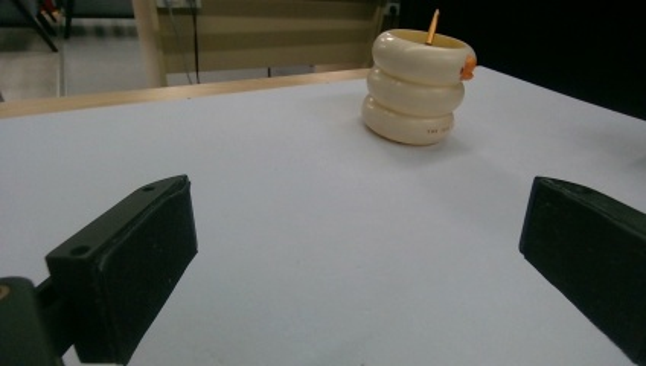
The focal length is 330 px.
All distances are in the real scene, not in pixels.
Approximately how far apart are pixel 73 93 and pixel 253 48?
1.18m

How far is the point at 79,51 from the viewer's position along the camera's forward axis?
2565 millimetres

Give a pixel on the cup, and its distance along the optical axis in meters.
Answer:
[415, 86], 0.317 meters

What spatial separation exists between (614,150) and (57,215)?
0.57 metres

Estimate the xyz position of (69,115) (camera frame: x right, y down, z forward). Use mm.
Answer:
(-252, -67, 326)

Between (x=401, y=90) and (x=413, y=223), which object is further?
(x=401, y=90)

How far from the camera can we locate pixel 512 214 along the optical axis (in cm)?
27.3

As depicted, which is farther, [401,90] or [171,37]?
[171,37]

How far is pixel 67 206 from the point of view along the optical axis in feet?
0.73

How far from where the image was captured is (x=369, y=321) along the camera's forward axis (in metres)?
0.18

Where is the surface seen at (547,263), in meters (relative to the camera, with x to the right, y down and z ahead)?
(0.059, 0.021, 0.086)

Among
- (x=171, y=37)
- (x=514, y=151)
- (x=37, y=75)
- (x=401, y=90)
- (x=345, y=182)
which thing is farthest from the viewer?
(x=37, y=75)

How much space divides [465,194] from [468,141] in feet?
0.38

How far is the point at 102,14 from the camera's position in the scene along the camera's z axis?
2.91 meters

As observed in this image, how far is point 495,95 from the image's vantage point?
21.15 inches

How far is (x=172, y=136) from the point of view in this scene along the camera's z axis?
0.32 meters

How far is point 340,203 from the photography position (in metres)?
0.26

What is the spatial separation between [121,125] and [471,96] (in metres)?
0.48
